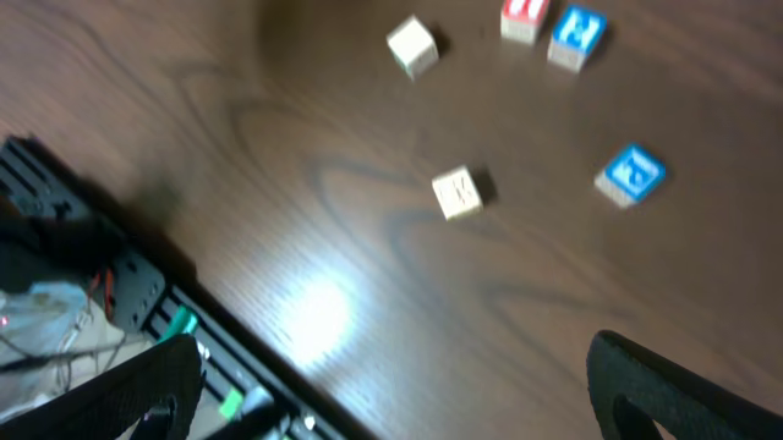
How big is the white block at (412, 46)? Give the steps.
Physical span ≈ 4.2 cm
Opposite edges: (397, 27), (428, 66)
Apparent span = √((428 − 397)² + (66 − 27)²) = 50 px
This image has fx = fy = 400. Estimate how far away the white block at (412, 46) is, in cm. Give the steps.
Distance = focal length × physical span / apparent span = 400 × 4.2 / 50 = 33.6 cm
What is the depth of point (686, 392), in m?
0.065
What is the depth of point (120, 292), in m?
0.387
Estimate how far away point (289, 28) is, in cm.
39.9
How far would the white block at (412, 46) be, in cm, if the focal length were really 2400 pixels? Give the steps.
Distance = focal length × physical span / apparent span = 2400 × 4.2 / 50 = 201.6 cm
